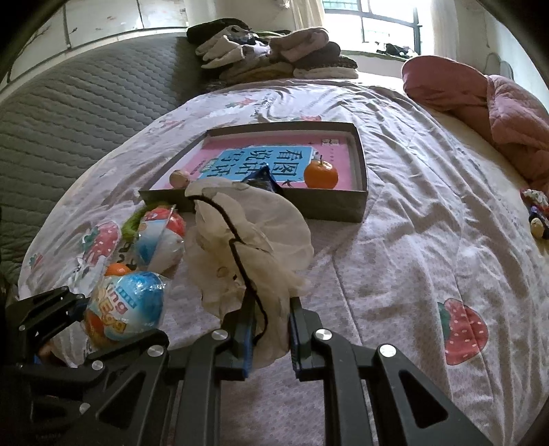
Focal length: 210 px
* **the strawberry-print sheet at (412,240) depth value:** 17.3 cm.
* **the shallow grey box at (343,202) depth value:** 19.1 cm.
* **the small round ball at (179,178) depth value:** 27.4 cm.
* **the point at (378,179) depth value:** 24.2 cm.
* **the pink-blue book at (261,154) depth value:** 32.2 cm.
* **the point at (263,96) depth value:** 60.2 cm.
